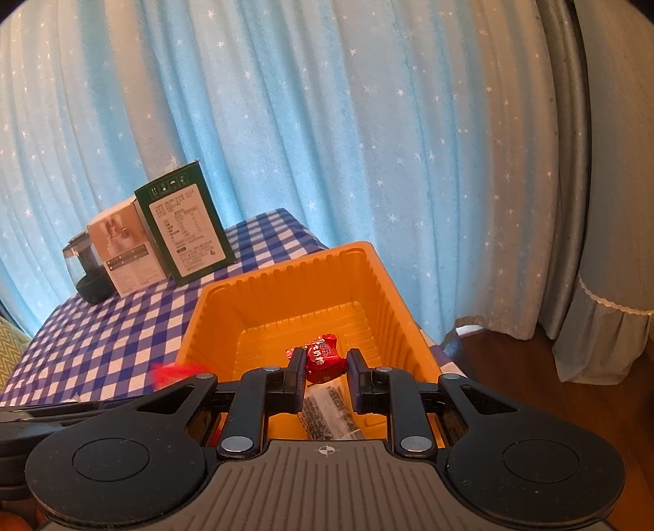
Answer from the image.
The surface at 300,195 is how far from the camera? Measure in millimeters. Format: JSON
Answer: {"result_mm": 834}
Find the distance between the surface at 295,433 and the camera. Measure in millimeters. Format: JSON
Answer: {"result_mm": 240}
How far away does the surface at 429,141 sit from the point where this was shot? Measure in millimeters. Format: JSON
Answer: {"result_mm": 745}
